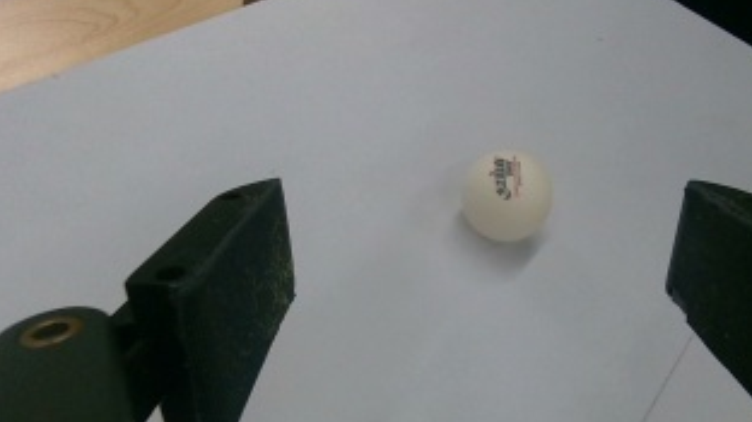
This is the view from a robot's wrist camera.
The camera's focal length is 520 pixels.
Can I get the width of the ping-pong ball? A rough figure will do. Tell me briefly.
Maybe 37mm.
